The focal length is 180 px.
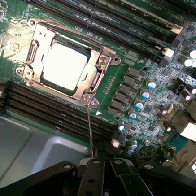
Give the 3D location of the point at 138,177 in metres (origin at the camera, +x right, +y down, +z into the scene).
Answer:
(0.020, 0.039, 0.088)

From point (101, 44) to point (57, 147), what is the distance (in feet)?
0.446

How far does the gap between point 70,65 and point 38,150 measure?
10.4 centimetres

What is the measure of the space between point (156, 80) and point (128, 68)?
1.35 inches

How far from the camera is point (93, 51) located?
0.585ft

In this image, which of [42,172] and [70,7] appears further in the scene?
[70,7]

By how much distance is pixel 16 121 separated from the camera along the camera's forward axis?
22.1 cm

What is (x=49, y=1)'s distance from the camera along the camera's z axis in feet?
0.552

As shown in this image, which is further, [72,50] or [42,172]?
[72,50]

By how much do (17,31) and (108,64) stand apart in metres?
0.102

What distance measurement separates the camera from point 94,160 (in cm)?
11.3

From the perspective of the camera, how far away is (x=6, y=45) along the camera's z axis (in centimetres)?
18.9

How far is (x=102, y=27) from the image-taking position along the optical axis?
17.5cm

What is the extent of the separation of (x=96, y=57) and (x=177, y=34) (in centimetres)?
8.1

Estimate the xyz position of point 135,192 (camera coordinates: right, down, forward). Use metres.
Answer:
(0.016, 0.040, 0.075)

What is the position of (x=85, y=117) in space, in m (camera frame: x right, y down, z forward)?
(-0.015, 0.024, 0.215)

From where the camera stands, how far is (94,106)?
0.211 meters

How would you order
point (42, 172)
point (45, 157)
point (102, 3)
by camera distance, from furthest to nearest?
point (45, 157) → point (102, 3) → point (42, 172)

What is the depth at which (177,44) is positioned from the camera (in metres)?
0.161

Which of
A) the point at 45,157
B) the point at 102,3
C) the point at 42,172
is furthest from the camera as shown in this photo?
the point at 45,157

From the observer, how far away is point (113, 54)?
185 mm

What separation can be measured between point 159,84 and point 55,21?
0.129 m

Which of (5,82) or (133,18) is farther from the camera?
(5,82)
